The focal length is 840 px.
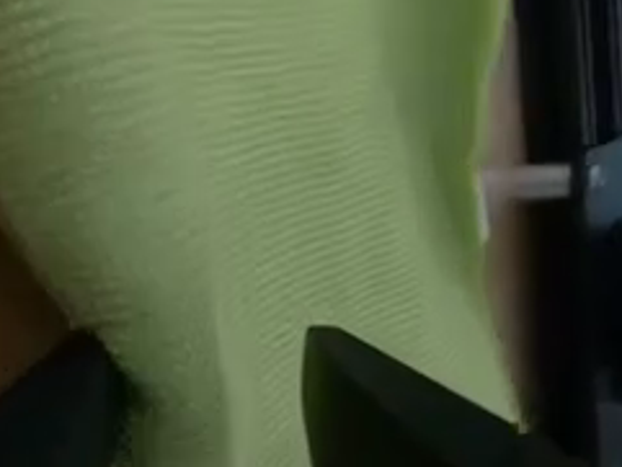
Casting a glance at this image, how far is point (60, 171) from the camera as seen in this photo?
0.097 meters

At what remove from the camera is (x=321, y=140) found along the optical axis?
164 millimetres

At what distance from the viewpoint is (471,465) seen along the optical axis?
2.80 inches

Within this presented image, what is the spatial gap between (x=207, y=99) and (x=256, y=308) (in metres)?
0.034

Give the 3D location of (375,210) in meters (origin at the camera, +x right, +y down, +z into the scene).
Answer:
(0.012, -0.005, 0.179)

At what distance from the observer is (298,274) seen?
0.150 meters

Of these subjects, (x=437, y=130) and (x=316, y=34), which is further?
(x=437, y=130)

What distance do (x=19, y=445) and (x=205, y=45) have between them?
3.05 inches

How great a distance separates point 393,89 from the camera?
0.192 metres

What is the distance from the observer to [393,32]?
191 mm

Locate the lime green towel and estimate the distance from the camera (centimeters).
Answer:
(210,372), 11.2 centimeters

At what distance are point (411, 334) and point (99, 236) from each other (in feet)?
0.329

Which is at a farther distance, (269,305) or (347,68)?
(347,68)

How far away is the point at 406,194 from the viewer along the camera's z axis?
0.191 m

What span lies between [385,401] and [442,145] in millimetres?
128

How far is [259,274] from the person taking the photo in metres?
0.138

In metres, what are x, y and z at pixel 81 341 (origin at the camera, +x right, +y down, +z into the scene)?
(-0.027, 0.013, 0.094)
